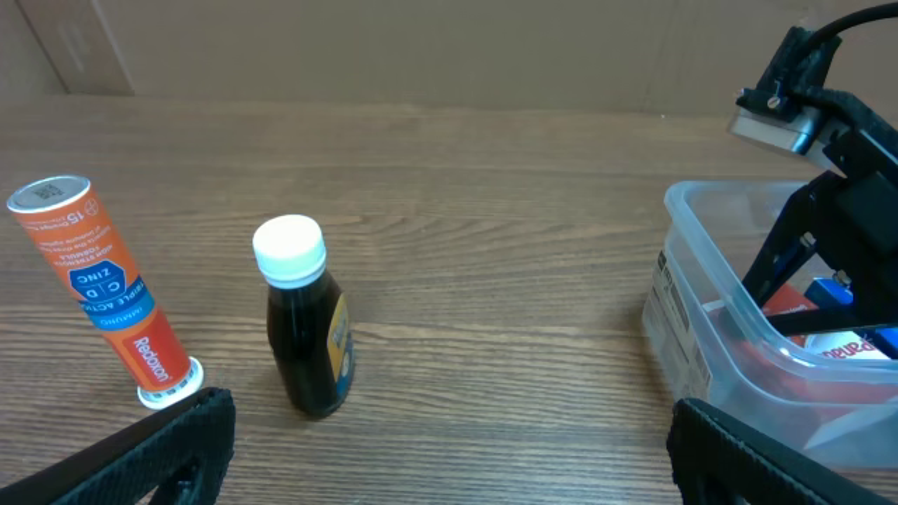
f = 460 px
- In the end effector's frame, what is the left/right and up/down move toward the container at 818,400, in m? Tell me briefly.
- Go 0.153m right and 0.064m down.
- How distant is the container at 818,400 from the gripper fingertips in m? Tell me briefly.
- Around 0.180m, I'd say.
